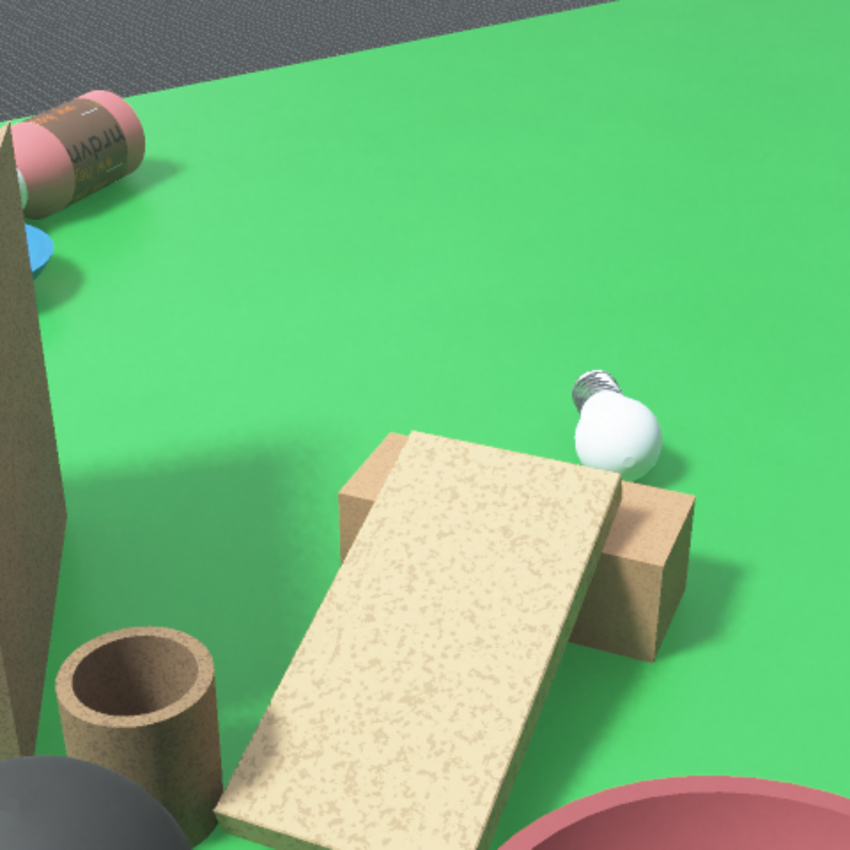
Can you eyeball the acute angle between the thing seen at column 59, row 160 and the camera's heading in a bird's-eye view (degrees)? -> ~26°
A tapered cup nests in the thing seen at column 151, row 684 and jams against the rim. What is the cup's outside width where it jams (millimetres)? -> ~29 mm
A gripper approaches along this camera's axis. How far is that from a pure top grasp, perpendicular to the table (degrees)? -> ~60°
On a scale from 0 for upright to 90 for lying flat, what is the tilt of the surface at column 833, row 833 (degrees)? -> ~25°
